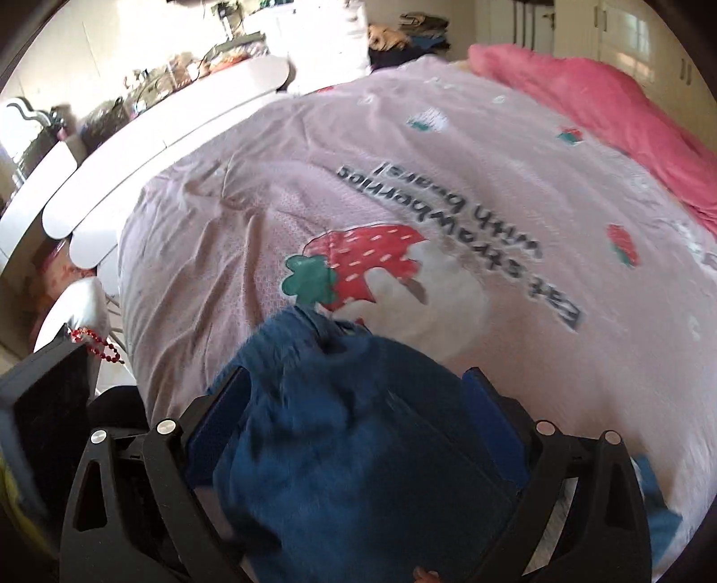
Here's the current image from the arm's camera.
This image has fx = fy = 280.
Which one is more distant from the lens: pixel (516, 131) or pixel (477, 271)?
Pixel (516, 131).
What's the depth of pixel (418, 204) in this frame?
24.0 cm.
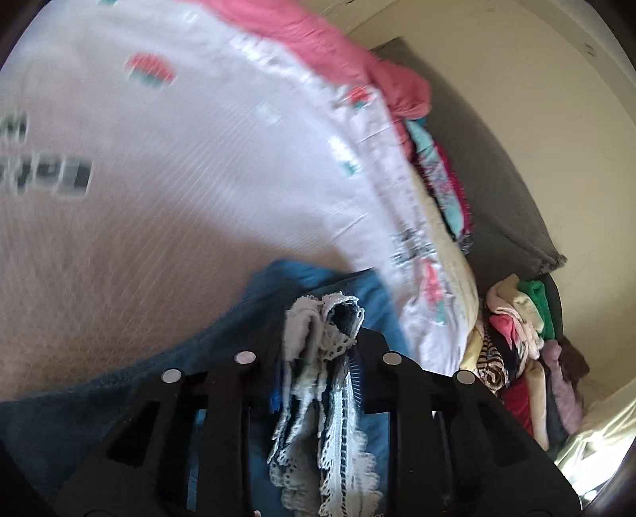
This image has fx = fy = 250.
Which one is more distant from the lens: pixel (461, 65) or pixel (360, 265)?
Pixel (461, 65).
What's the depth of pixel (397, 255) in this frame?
34.7 cm.
